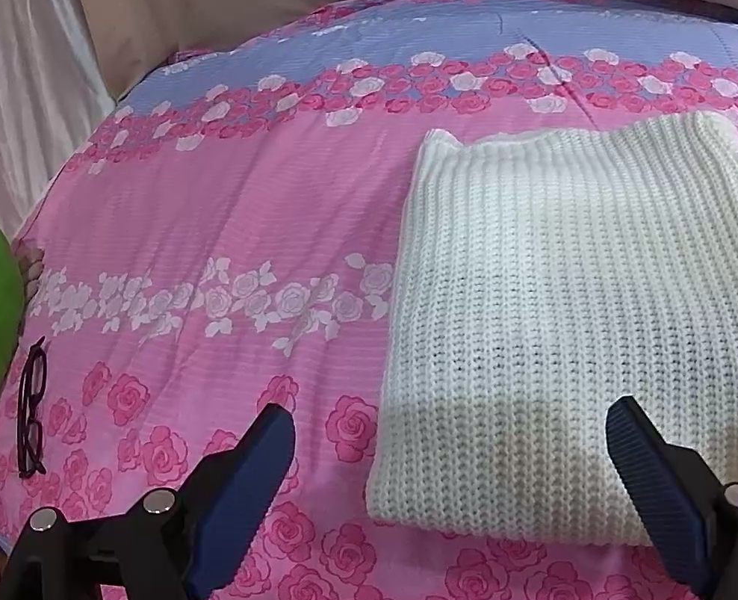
How much further from the lens than point (155, 315) is point (427, 75), in millimeters? No need to be exact. Number only.
99
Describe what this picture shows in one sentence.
A gripper with two blue-padded fingers is above a bed with a pink and blue floral cover, where a folded white knitted item lies on the right and a pair of dark-framed glasses lies at the left.
Between point (491, 477) and the pink rose-patterned quilt at (210, 210), what's the distance, in millimeters? No need to be exact. Number only.
336
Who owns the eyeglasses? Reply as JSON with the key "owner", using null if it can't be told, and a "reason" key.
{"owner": null, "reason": "The photo doesn't show who owns them."}
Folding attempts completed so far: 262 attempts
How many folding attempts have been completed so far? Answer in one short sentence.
So far, 262 attempts have been completed.
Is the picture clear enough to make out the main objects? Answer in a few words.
Yes, clear enough.
